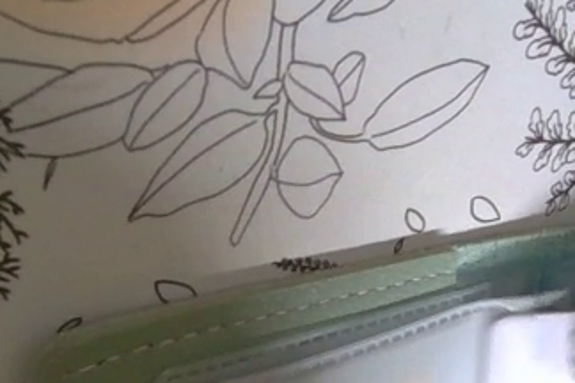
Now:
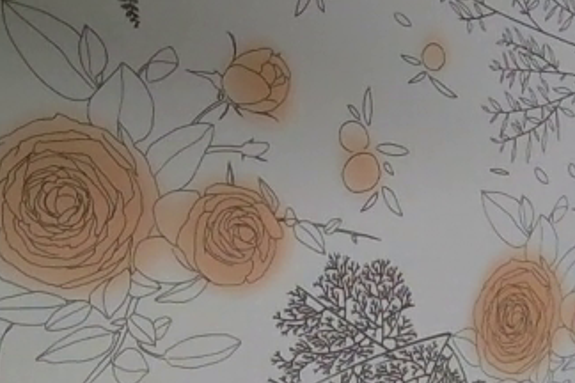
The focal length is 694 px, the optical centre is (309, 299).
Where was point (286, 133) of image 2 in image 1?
out of view
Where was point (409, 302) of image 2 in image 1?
out of view
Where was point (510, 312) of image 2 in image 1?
out of view
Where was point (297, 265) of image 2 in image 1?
out of view
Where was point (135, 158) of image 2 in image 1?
out of view
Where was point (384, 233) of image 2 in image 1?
out of view
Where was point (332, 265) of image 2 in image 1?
out of view
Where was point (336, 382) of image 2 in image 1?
out of view
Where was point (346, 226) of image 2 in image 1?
out of view
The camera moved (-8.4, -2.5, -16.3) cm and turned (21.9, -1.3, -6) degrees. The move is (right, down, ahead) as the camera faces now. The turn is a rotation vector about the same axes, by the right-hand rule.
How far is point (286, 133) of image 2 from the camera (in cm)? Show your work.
In image 1: out of view, so can't triangulate
Depth ≈ 18.3 cm
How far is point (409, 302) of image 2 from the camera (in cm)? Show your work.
In image 1: out of view, so can't triangulate
Depth ≈ 20.8 cm
